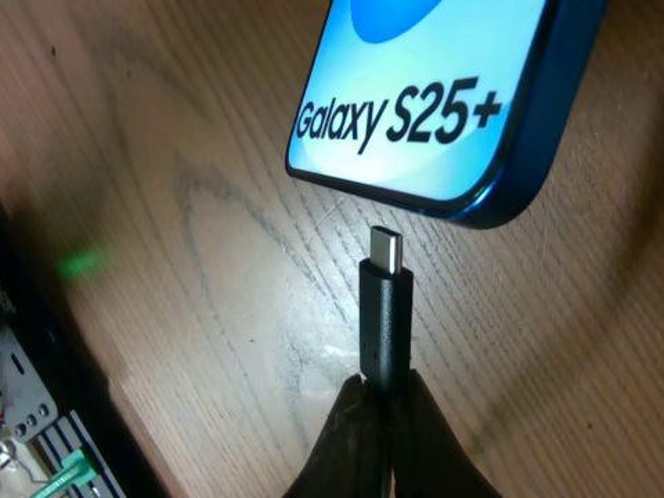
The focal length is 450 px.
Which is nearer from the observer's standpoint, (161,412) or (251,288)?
(251,288)

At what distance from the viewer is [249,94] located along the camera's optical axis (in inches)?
8.50

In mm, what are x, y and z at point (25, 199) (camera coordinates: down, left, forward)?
(-33, 207, 321)

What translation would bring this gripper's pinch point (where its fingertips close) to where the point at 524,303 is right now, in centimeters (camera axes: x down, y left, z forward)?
(-1.2, -7.0, 8.0)

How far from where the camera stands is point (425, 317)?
7.77 inches

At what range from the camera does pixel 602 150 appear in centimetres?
15.1

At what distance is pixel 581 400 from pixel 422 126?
0.524 ft

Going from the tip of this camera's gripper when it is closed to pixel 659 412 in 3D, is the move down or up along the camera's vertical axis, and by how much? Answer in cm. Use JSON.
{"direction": "down", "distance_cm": 2.8}

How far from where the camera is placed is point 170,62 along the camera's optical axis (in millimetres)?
234

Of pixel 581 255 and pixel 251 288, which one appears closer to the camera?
pixel 581 255

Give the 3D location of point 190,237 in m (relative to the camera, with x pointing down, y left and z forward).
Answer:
(-0.007, 0.077, 0.255)

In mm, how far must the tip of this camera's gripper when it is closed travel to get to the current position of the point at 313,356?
140

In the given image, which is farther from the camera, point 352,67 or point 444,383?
point 444,383

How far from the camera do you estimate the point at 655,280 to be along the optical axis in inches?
5.94

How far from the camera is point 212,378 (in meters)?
0.272

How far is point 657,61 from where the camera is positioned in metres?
0.137

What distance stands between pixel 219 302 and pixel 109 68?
0.142m

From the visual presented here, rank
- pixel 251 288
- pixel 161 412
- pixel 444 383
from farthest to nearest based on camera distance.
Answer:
pixel 161 412
pixel 251 288
pixel 444 383

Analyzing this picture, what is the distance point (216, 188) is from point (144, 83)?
6.9 cm

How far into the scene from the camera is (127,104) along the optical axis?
0.255m

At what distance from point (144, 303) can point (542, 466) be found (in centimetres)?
23.6

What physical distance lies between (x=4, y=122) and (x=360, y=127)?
0.323 metres

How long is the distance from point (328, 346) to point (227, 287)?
6.6cm

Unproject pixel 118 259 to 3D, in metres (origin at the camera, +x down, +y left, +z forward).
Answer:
(0.006, 0.131, 0.288)

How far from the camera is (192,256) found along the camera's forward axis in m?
0.257

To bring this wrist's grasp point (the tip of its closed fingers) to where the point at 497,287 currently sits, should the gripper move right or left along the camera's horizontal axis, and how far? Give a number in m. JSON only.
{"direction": "right", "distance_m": 0.060}

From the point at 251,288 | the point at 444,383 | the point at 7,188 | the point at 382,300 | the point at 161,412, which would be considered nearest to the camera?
the point at 382,300
